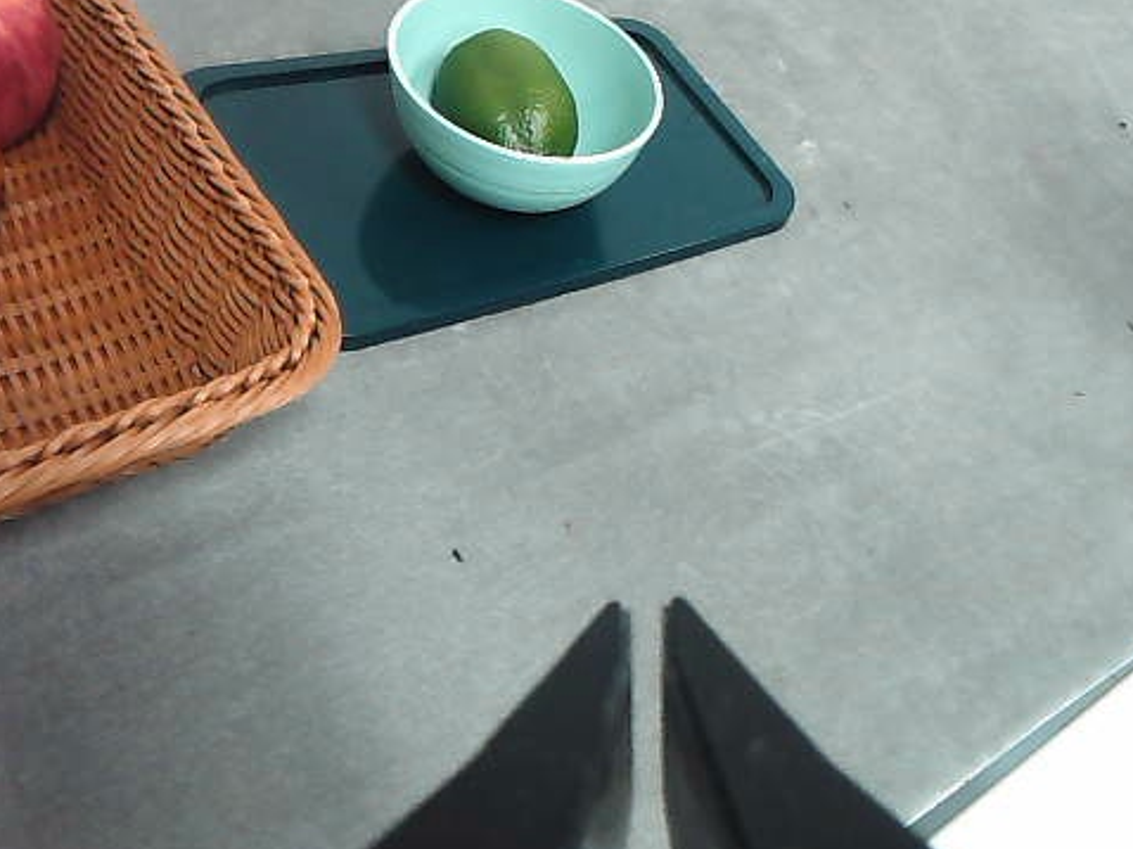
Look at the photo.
the pale teal bowl distance from viewpoint:
501 millimeters
width across the green avocado:
61 millimeters
